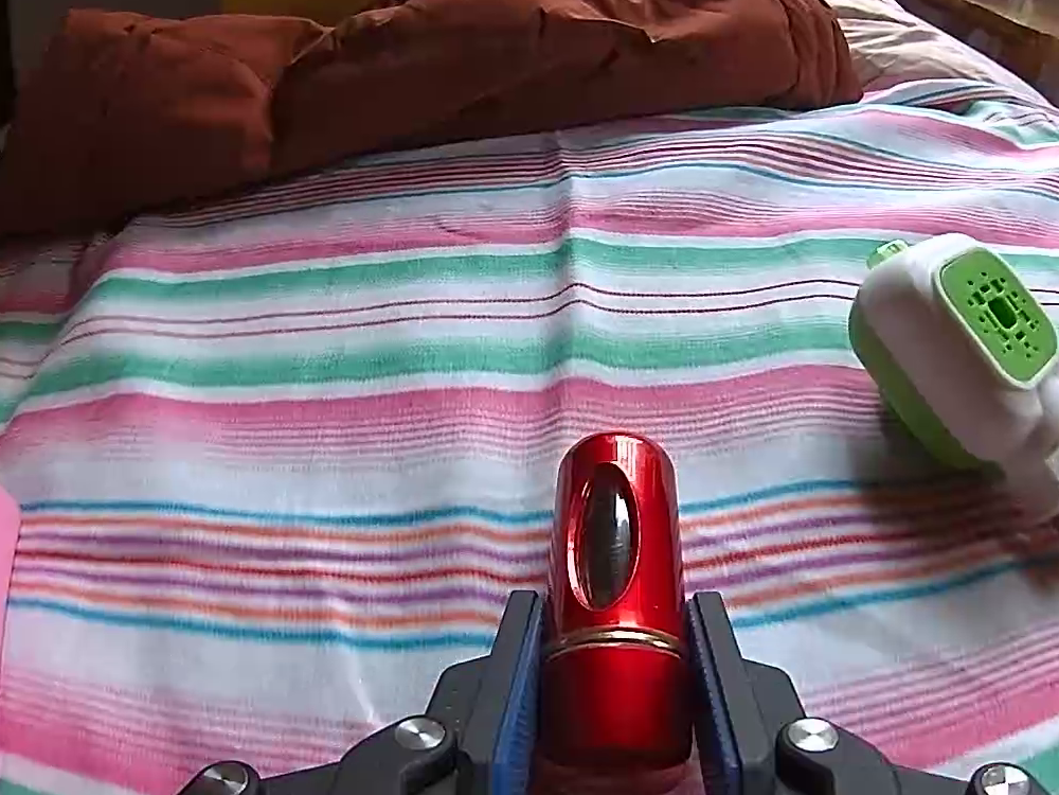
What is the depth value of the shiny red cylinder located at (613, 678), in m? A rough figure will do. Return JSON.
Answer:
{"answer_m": 0.10}
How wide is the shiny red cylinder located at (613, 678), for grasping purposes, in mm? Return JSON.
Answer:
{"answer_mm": 24}
